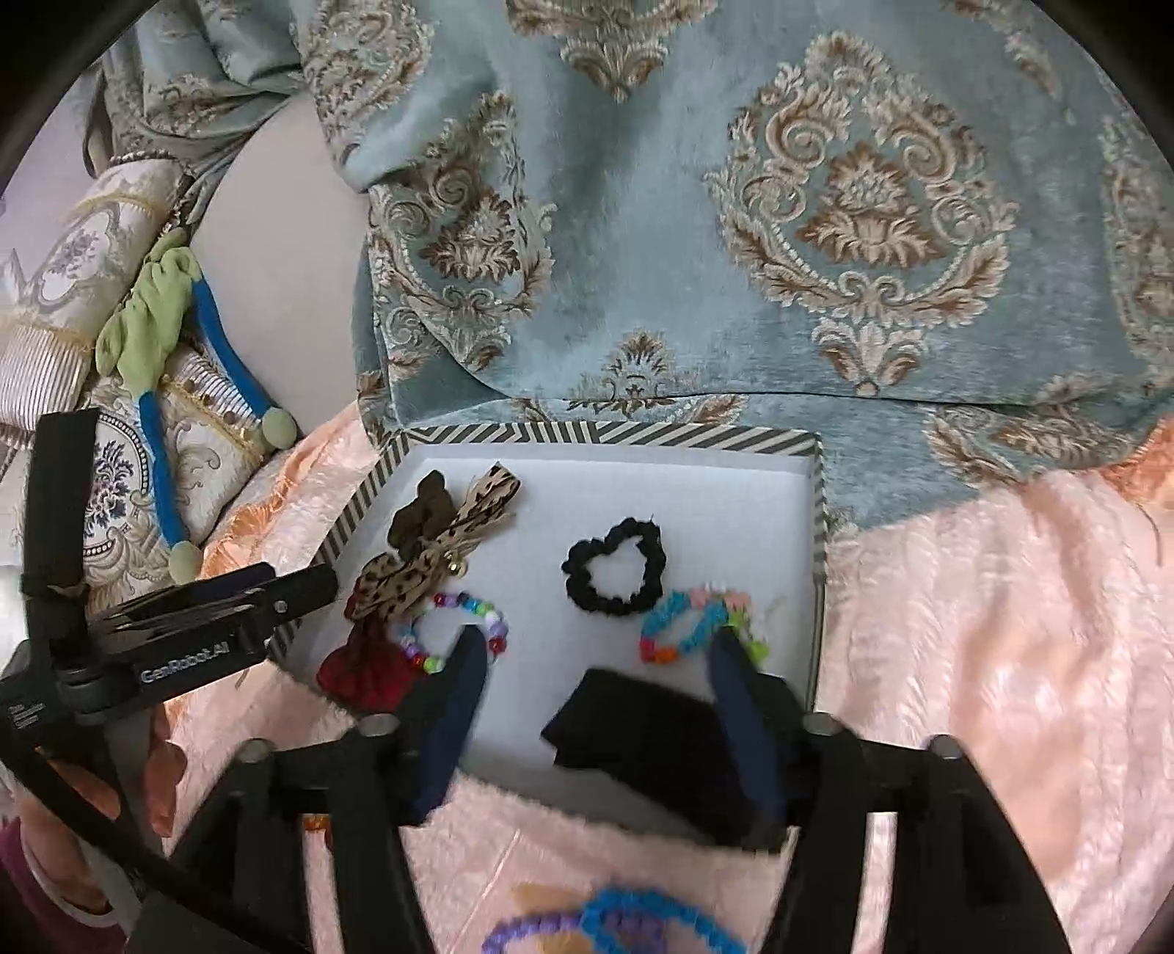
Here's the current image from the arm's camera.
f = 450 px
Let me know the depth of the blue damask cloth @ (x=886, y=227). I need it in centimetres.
19.6 cm
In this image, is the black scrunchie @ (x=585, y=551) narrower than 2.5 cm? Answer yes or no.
no
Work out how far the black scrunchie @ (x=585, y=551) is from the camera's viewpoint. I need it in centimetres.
26.8 cm
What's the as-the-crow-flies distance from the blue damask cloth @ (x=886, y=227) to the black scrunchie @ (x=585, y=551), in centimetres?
29.0 cm
